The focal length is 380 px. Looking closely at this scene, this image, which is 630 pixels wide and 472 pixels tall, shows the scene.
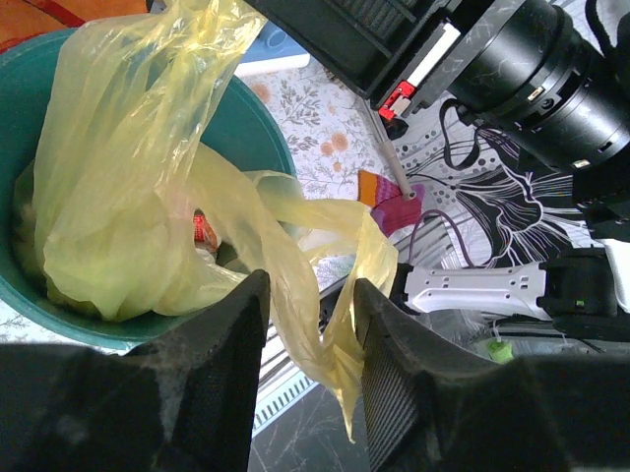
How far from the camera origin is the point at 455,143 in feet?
2.68

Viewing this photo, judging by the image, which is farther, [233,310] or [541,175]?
[541,175]

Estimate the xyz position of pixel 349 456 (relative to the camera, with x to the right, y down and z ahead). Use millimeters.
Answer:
(62, 379, 671)

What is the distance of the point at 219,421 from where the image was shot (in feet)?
0.23

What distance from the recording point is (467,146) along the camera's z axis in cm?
79.7

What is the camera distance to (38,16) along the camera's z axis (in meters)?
0.45

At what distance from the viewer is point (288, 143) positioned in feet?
2.29

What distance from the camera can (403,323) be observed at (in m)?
0.10

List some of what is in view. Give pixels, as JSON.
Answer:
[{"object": "trash bag", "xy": [128, 177]}]

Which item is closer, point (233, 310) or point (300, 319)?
point (233, 310)

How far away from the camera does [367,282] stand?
0.442 ft

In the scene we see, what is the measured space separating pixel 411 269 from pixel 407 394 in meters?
0.55

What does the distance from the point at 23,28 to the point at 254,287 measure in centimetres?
51.0

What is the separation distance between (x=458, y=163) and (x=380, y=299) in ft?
2.60

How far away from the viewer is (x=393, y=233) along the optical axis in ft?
2.67

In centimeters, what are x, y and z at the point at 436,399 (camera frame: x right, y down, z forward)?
(1.6, 2.1, 5.0)

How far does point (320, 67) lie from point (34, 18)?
0.47m

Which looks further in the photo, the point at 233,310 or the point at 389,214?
the point at 389,214
